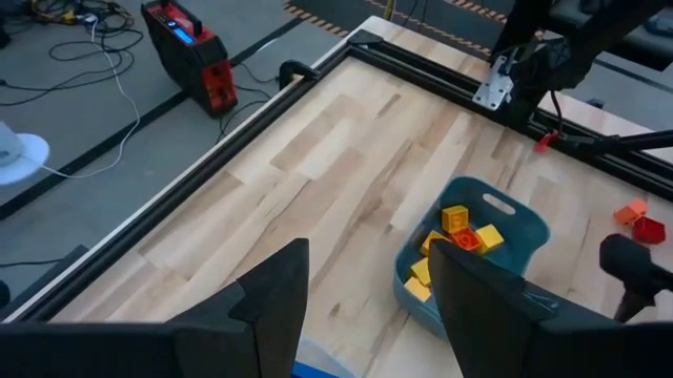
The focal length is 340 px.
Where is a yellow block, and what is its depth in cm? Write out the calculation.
Location: (414, 287)
Edge pixels: (408, 281), (428, 297)
Size in the image = √((428 − 408)² + (297 − 281)²) = 26 px
Real size ≈ 3.1 cm
Distance = focal length × real size ÷ size in the image = 340 × 3.1 ÷ 26 = 40.5 cm
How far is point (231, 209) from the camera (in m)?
0.511
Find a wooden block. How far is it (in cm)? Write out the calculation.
Location: (454, 214)
Edge pixels: (442, 219), (468, 219)
Size in the image = 468 − 442 = 26 px
Real size ≈ 3.8 cm
Distance = focal length × real size ÷ size in the image = 340 × 3.8 ÷ 26 = 49.7 cm
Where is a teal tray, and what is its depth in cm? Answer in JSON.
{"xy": [522, 227], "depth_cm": 46.3}
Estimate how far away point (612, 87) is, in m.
2.244
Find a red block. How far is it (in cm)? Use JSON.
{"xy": [648, 229], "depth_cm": 52.3}
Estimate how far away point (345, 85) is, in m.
0.693
